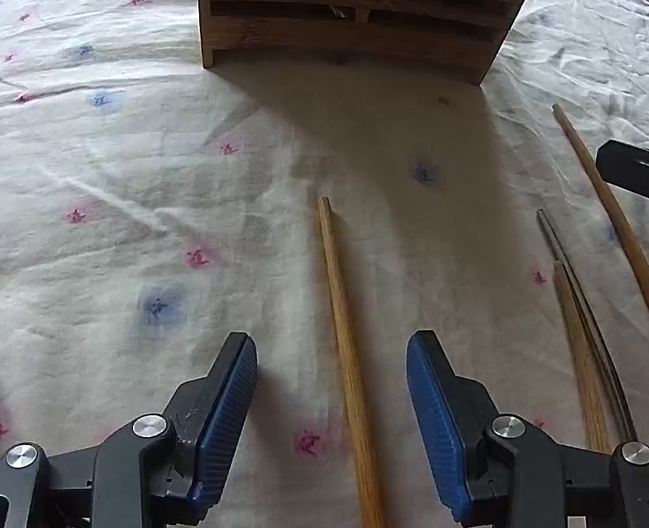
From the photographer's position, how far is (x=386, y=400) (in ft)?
0.42

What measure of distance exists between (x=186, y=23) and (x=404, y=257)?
0.16m

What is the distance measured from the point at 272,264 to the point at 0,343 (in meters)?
0.09

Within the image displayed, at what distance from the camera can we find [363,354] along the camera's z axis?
5.29 inches

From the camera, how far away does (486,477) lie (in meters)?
0.07

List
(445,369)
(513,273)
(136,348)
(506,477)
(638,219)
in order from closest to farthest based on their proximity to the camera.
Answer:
(506,477), (445,369), (136,348), (513,273), (638,219)

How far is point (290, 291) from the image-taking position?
0.457 feet

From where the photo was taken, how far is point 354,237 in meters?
0.15

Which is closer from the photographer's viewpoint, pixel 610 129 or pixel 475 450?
pixel 475 450

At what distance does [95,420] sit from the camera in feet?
0.36

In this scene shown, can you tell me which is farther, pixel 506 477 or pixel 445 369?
pixel 445 369

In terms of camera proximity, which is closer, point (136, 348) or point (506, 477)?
point (506, 477)

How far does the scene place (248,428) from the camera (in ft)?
0.39

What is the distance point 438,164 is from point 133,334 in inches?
5.12

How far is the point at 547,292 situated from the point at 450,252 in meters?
0.04

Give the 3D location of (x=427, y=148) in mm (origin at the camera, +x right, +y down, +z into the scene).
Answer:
(43, -47, 177)

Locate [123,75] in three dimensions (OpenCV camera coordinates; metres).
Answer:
(-0.089, -0.081, 0.171)

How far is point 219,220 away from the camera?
0.15 meters

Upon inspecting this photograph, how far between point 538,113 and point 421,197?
10.0cm

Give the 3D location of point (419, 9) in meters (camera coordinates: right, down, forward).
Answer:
(0.041, -0.107, 0.166)

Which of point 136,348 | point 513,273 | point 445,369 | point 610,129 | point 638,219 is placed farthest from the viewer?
point 610,129

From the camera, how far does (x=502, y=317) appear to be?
0.15 metres
